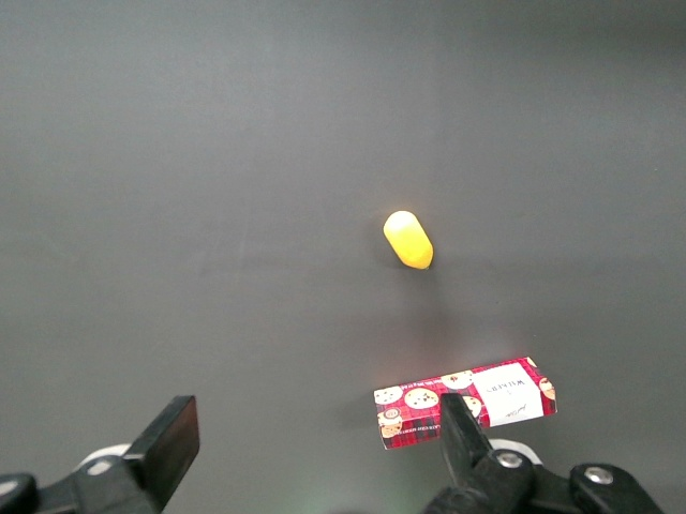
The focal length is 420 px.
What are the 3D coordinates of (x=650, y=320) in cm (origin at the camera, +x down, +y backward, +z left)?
(8.6, -60.9, -44.9)

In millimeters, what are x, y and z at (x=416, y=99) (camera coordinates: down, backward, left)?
(-213, -538, -91)

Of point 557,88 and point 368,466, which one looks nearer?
point 557,88

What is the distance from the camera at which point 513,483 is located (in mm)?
89

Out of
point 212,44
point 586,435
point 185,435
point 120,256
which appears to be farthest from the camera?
point 586,435

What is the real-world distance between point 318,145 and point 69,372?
0.501 meters

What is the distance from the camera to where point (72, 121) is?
21.46 inches

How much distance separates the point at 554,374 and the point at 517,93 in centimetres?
41.5

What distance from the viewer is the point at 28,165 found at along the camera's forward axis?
55.6 centimetres

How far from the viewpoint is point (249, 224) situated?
57.7 centimetres

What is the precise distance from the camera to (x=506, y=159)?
55.8 centimetres

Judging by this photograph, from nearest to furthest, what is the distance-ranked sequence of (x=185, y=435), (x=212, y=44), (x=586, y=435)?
(x=185, y=435) < (x=212, y=44) < (x=586, y=435)

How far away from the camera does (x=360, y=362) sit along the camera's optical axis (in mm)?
620

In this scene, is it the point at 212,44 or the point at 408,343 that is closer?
the point at 212,44

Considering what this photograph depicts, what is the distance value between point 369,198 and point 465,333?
0.798 ft

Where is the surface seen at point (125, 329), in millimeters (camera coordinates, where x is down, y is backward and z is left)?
(98, -607, 323)

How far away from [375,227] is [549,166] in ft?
0.816

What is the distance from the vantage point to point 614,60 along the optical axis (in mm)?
532

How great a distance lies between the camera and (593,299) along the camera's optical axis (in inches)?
23.66

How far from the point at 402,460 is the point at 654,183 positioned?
546 mm

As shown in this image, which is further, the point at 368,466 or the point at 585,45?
the point at 368,466

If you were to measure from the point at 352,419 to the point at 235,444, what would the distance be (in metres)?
0.189

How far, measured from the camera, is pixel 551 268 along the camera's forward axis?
591mm
